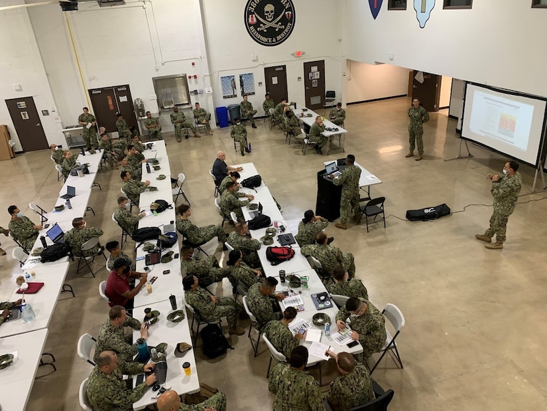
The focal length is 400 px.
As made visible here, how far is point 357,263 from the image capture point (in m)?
7.62

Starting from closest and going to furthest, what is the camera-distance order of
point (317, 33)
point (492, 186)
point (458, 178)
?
point (492, 186), point (458, 178), point (317, 33)

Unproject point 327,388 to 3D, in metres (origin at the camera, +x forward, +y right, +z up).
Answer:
(5.23, 0.71, -2.38)

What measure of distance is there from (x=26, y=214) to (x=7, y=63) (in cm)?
696

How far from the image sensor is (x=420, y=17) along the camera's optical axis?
37.7 ft

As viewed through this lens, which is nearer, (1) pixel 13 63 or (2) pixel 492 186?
(2) pixel 492 186

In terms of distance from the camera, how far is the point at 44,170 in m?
13.6

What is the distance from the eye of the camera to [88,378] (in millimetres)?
4395

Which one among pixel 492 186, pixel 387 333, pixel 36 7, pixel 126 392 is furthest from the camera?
pixel 36 7

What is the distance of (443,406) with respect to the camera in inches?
191

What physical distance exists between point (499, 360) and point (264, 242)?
381 cm

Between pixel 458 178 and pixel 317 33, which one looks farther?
pixel 317 33

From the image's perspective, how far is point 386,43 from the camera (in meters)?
13.5

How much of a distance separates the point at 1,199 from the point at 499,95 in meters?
13.6

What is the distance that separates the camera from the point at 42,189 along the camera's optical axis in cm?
1202

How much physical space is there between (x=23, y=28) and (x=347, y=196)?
509 inches

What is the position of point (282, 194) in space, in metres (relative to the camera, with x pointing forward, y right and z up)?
(10.44, 0.22, 0.28)

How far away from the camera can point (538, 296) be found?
21.0ft

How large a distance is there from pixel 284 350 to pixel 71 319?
4160 mm

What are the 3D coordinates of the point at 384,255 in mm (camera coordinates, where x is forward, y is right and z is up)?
(7766, 2144, -976)

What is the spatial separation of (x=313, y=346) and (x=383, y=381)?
49.4 inches

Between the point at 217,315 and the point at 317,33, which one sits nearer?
the point at 217,315

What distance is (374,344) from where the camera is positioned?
496 centimetres
